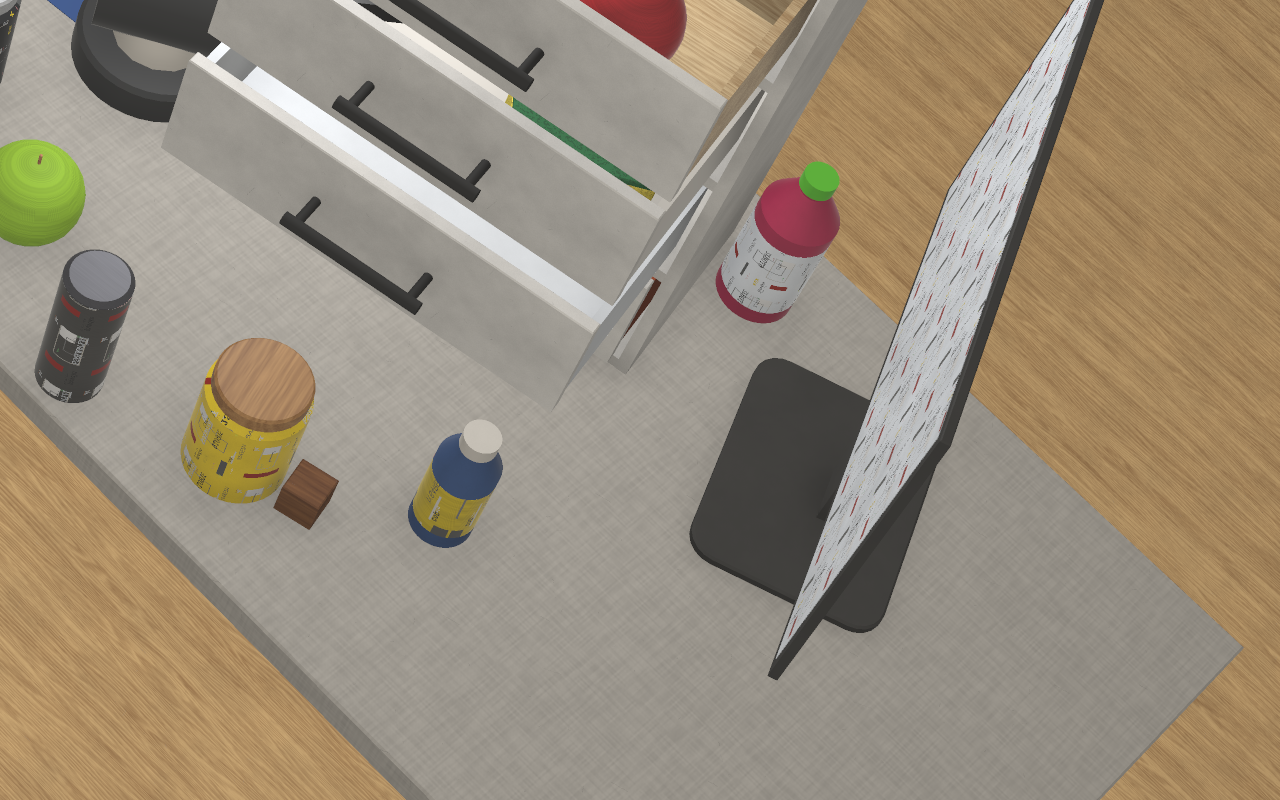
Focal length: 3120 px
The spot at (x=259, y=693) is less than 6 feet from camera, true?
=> No
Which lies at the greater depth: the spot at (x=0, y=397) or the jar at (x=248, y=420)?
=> The more distant is the spot at (x=0, y=397).
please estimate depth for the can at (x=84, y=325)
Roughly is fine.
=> Around 7 feet.
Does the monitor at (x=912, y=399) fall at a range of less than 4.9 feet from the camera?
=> No
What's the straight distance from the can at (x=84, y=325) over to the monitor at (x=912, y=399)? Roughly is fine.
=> Close to 2 feet.
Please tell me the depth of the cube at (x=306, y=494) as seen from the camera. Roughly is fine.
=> Roughly 8 feet from the viewpoint.
